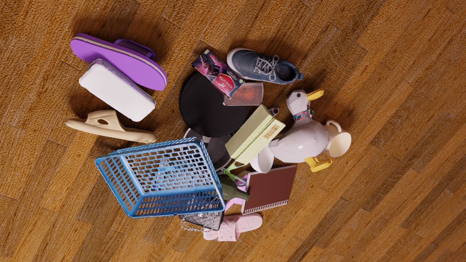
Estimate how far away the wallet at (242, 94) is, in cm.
102.3
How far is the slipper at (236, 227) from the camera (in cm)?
128.3
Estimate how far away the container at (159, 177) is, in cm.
104.2
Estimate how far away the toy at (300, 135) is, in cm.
108.5
